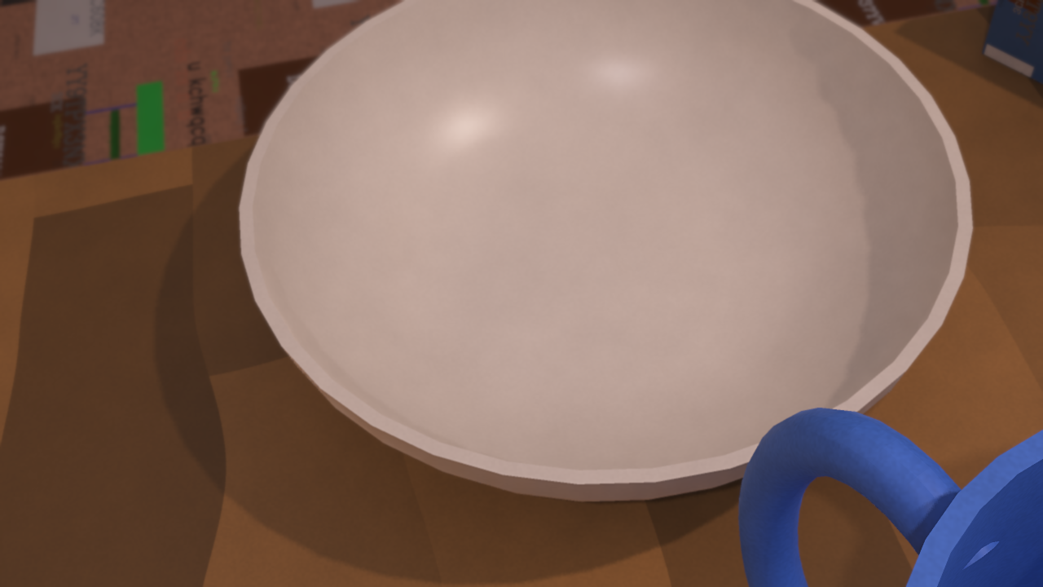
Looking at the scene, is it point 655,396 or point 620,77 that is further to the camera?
point 620,77

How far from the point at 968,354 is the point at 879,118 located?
61 mm

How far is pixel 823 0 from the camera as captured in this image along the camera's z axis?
1.448 m

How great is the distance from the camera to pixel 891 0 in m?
1.441

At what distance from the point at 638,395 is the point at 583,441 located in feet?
0.063

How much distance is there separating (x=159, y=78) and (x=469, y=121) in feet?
3.829

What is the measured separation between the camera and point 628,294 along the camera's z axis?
1.017 ft

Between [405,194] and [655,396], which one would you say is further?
[405,194]

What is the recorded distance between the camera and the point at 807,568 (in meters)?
0.265

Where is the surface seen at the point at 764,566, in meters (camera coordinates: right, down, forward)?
(0.041, 0.046, 0.213)

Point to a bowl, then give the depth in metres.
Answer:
(603, 233), 0.323 metres

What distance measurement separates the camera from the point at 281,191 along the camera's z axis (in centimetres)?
29.9

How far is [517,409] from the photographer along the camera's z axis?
0.949 feet

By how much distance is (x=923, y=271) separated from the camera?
278mm

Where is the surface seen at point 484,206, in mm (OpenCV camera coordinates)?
(-10, -23, 331)

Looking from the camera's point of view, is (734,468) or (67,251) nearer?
(734,468)

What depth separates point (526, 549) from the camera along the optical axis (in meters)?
0.271

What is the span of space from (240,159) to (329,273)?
0.230 feet
